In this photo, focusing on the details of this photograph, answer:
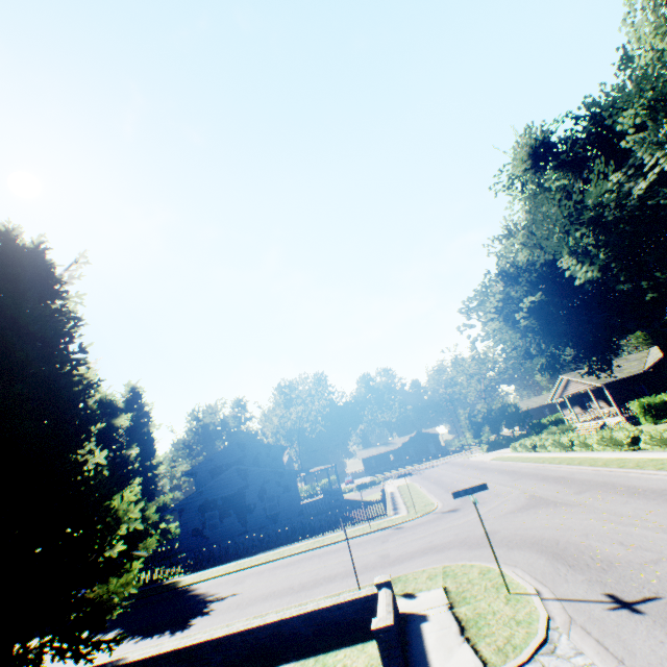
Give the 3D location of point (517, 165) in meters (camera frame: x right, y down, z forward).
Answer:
(13.00, -11.89, 23.56)

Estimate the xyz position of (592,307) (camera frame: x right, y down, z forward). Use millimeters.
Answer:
(15616, -1540, 20109)

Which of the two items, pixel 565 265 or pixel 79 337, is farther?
pixel 565 265

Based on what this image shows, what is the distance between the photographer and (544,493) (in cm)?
1714

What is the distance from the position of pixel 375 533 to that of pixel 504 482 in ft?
33.9

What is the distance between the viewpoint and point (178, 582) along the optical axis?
21609 millimetres

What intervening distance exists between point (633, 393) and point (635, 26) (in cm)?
3455

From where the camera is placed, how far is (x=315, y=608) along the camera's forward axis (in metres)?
9.02

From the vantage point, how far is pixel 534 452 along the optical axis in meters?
33.5

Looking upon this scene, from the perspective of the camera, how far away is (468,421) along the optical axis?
53156 millimetres

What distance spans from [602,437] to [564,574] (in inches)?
729

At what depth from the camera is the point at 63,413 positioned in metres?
10.7

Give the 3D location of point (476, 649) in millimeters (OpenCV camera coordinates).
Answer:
(2813, 6209, 6547)

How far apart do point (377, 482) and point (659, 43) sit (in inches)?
2091

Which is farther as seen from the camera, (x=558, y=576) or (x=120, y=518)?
(x=120, y=518)

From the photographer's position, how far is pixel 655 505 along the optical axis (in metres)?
11.3

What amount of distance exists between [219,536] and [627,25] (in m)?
41.9

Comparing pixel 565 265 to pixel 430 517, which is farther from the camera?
pixel 430 517

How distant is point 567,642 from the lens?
20.2 ft

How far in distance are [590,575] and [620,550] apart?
1594 millimetres

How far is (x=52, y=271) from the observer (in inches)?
518

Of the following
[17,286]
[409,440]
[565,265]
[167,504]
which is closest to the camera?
[17,286]

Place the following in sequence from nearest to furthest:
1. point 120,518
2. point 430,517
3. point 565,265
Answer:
point 120,518, point 565,265, point 430,517
